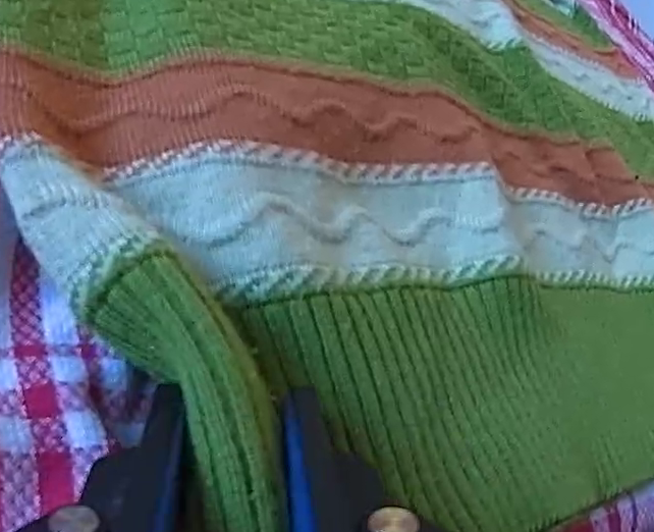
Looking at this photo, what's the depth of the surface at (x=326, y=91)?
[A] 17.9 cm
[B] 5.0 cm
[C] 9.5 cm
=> A
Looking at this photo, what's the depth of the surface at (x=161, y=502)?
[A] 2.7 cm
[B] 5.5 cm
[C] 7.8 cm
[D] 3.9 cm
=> C
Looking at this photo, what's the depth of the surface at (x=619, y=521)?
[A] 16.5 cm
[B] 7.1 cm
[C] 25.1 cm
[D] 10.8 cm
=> A
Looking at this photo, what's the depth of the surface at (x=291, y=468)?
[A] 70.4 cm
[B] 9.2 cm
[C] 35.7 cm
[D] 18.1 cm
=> B
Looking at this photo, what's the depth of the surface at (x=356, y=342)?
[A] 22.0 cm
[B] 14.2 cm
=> B
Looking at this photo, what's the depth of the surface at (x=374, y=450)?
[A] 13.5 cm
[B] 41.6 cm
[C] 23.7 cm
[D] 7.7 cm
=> A
